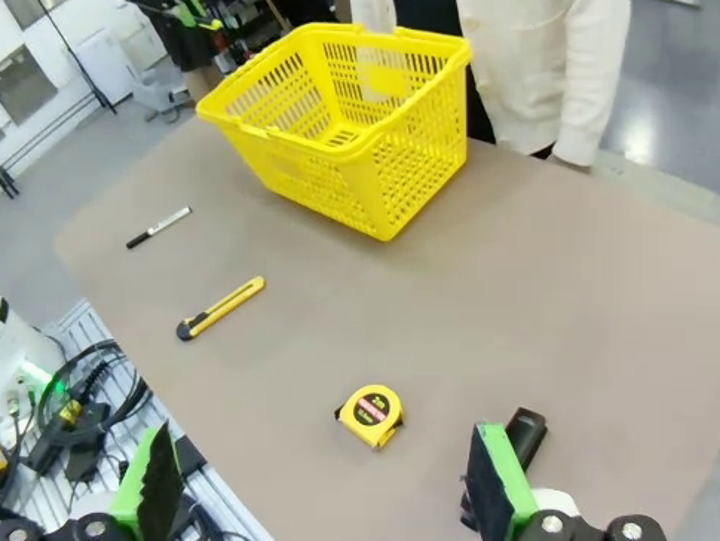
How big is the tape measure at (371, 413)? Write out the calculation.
Real size ≈ 5.7 cm
Edges: (356, 433), (390, 390)
Size in pixels = √((390 − 356)² + (433 − 390)²) = 55 px
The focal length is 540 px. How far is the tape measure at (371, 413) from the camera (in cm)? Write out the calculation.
Distance from the camera = focal length × real size ÷ size in pixels = 540 × 5.7 ÷ 55 = 56.0 cm
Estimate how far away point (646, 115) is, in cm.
192.2
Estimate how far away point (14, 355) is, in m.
0.914
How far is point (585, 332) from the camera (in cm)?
52.3
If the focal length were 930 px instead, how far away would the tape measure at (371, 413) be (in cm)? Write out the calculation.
Distance from the camera = focal length × real size ÷ size in pixels = 930 × 5.7 ÷ 55 = 96.4 cm
